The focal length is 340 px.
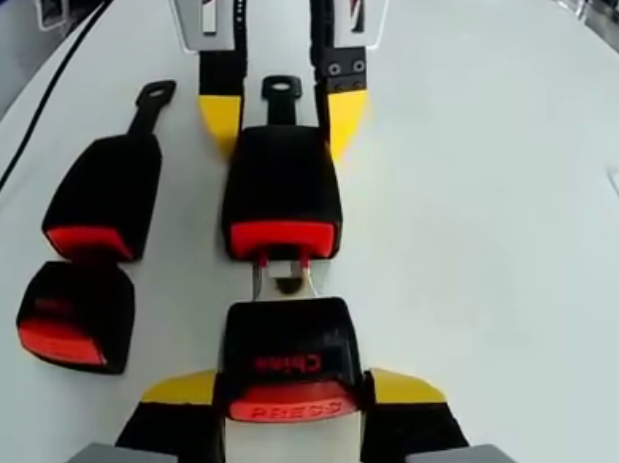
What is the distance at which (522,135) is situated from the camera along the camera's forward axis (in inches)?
9.09

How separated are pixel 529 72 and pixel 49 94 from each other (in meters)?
0.516

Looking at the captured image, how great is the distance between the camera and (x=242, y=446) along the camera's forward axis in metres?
0.110

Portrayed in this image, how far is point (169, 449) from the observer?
0.198 feet

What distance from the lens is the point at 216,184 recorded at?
0.586 feet

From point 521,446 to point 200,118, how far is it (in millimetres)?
266

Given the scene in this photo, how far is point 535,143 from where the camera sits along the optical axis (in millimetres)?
228

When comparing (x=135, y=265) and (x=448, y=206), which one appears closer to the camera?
(x=135, y=265)

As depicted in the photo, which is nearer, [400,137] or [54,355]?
[54,355]

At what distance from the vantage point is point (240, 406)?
97 mm

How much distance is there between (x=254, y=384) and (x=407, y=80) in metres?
0.253

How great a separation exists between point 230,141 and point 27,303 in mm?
126

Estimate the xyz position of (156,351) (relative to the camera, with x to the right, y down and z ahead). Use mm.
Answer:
(-65, 52, 127)

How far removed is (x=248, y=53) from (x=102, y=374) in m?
0.268

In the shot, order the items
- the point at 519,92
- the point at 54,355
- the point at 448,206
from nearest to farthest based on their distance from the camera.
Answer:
the point at 54,355
the point at 448,206
the point at 519,92

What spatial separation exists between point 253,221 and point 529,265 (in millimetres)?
155

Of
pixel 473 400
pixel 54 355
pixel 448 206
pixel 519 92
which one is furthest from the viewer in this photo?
pixel 519 92

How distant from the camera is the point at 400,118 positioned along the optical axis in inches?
8.76

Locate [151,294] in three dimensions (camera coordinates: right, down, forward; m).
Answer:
(-0.072, 0.029, 0.141)

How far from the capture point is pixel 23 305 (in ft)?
0.332

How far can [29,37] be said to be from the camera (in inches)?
41.83

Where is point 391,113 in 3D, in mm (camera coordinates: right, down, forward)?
(59, -83, 224)
